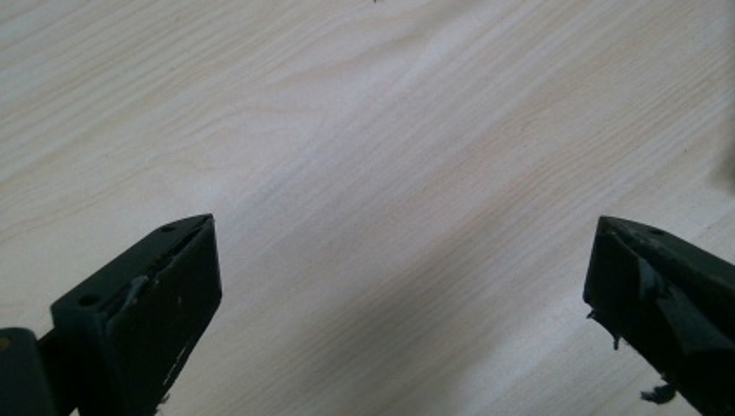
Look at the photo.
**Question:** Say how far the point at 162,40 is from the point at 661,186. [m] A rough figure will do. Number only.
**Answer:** 0.22

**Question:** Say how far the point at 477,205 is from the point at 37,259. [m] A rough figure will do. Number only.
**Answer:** 0.18

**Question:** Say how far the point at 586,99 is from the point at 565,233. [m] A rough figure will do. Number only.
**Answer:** 0.06

